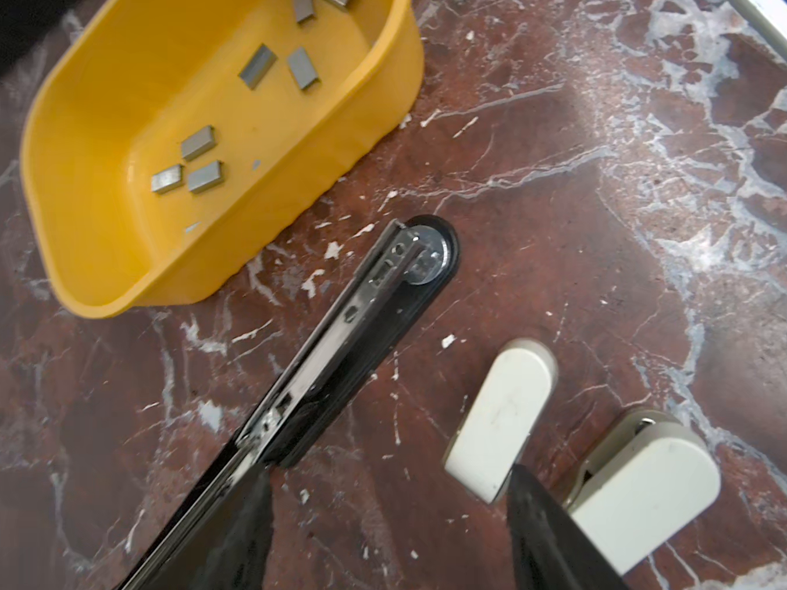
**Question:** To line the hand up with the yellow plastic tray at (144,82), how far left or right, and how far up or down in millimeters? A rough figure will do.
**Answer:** 164 millimetres left and 70 millimetres up in the gripper frame.

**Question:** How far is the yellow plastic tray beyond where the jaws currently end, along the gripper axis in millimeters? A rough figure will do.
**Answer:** 232 millimetres more.

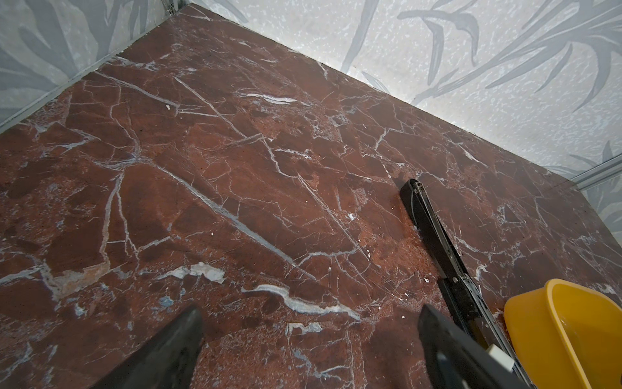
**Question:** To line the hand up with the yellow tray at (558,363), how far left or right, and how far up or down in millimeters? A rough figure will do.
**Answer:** 268 millimetres right and 170 millimetres down in the gripper frame.

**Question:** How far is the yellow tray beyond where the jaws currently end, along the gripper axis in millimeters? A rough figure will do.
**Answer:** 68 millimetres more.

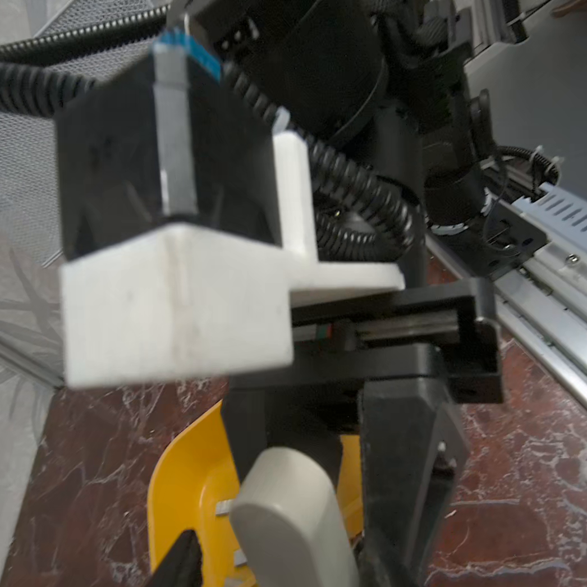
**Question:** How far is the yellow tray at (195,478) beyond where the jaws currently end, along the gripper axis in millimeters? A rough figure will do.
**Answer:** 241 millimetres more.

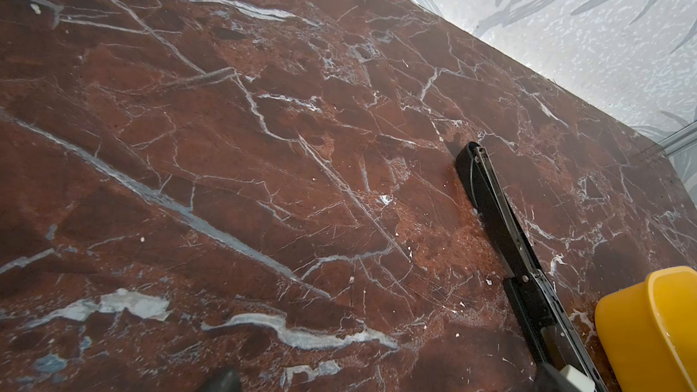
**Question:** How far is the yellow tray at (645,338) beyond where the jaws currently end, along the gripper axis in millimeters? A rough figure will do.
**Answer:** 128 millimetres more.

